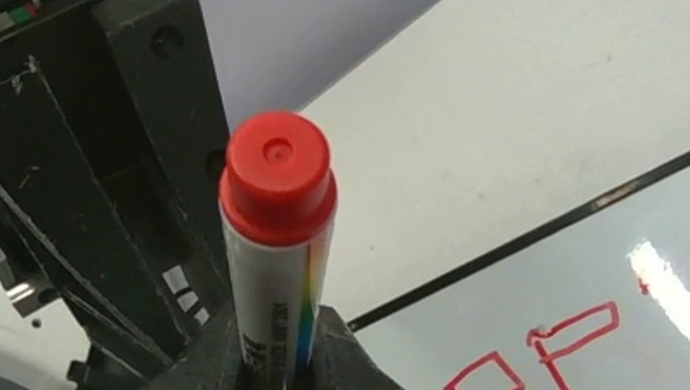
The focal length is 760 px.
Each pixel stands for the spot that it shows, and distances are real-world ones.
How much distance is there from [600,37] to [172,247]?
53.5 centimetres

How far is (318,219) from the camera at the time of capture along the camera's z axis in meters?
0.071

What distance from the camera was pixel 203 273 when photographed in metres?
0.189

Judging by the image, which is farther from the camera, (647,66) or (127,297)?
(647,66)

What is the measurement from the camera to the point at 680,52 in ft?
1.966

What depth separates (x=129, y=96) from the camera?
0.165 m

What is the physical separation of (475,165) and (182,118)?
1.554ft

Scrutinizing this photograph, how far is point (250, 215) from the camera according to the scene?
0.069 metres

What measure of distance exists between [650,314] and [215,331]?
0.853 ft

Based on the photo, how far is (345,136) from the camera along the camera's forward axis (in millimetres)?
712

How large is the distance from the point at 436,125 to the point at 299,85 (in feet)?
0.678

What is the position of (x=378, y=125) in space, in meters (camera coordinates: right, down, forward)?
(0.029, -0.063, 0.701)

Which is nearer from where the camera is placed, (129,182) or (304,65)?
(129,182)

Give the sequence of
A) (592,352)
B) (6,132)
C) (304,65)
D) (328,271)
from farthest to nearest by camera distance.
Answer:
(304,65), (328,271), (592,352), (6,132)

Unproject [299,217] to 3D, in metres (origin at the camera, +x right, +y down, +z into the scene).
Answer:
(-0.004, 0.002, 0.069)

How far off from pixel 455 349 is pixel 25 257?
20.4 centimetres

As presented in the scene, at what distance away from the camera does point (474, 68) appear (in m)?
0.689

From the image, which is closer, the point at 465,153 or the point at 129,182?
the point at 129,182

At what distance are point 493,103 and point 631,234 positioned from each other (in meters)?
0.332

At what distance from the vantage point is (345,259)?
2.057 ft

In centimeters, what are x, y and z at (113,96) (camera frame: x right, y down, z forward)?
(-5.5, -2.3, 17.4)

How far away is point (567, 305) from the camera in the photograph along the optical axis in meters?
0.338

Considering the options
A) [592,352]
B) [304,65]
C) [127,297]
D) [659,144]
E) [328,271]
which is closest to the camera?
[127,297]
